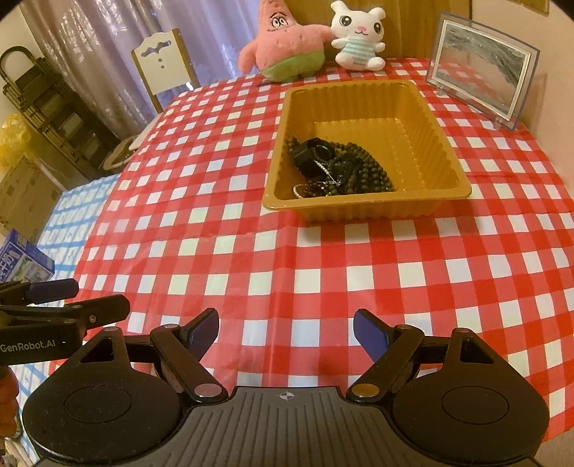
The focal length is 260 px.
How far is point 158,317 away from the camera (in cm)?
29.4

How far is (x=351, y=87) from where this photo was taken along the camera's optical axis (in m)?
0.367

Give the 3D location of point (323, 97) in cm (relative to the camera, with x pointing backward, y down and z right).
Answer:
(-38.7, -24.8, 6.0)

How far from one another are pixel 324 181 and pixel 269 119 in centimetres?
25.1

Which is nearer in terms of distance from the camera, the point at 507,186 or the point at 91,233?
the point at 507,186

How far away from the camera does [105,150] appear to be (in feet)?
5.897

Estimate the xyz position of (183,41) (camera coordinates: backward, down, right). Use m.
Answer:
(-1.100, -1.179, -0.587)

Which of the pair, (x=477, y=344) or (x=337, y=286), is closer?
(x=477, y=344)

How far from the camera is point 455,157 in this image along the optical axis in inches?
9.31

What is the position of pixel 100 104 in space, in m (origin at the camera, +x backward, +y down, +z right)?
(-1.500, -1.135, -1.463)

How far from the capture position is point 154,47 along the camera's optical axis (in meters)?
1.101

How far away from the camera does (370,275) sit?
10.41 inches

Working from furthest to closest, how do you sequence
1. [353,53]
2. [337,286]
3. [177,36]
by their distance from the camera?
[177,36] → [353,53] → [337,286]

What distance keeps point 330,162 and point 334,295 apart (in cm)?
15.2

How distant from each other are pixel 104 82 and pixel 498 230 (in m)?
2.250

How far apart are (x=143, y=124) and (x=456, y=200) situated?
2.107 metres

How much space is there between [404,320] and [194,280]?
0.240 meters

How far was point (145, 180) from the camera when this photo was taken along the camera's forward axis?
0.458 metres

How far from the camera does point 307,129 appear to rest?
401 millimetres

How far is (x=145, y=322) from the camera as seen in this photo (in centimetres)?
29.3

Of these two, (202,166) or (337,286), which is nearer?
(337,286)

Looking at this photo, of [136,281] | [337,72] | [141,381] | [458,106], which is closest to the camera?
[141,381]

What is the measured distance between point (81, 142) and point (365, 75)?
2.170 m
